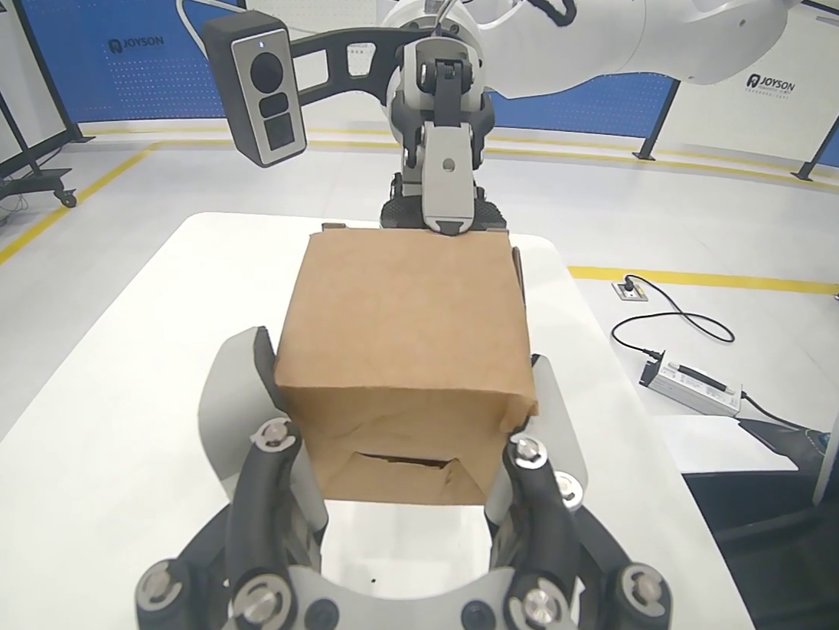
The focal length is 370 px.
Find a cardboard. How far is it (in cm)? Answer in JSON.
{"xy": [406, 382], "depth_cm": 9.9}
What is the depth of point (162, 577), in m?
0.070
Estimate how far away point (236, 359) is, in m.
0.097
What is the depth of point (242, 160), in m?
2.405
